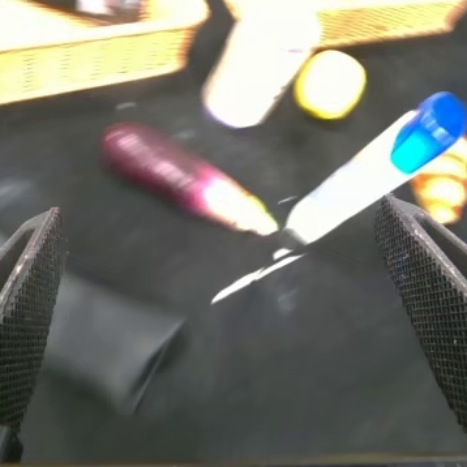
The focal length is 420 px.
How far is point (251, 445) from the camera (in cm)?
31.1
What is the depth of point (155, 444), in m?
0.290
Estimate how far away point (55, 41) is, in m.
0.322
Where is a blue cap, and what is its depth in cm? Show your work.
Position in the image: (436, 128)
Edge pixels: (395, 165), (461, 100)
Apparent size = sqrt((461 - 395)^2 + (165 - 100)^2) = 93 px
Real size: about 6.1 cm
Depth = focal length * real size / apparent size = 420 * 6.1 / 93 = 27.5 cm
